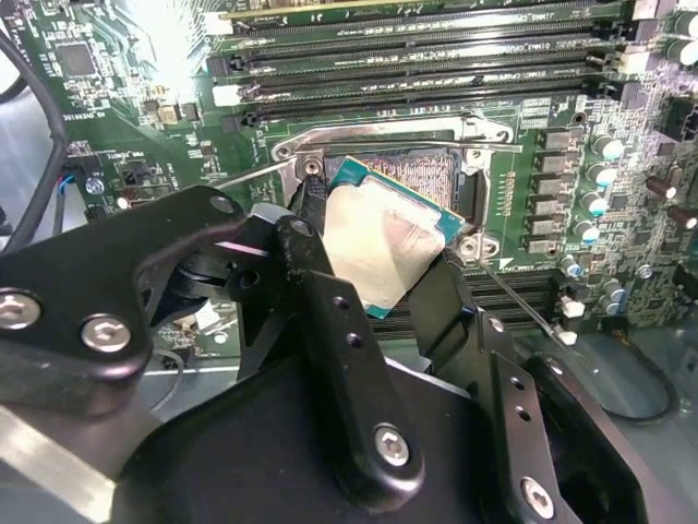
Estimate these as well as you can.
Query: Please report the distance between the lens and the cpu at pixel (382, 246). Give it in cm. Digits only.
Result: 14.3
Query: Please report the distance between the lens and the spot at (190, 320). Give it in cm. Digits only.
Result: 23.4
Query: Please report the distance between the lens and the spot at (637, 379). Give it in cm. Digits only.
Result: 21.6
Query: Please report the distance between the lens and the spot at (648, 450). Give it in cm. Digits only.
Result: 18.8
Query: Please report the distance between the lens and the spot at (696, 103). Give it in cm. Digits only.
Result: 17.0
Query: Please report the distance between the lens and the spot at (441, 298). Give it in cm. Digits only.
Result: 13.6
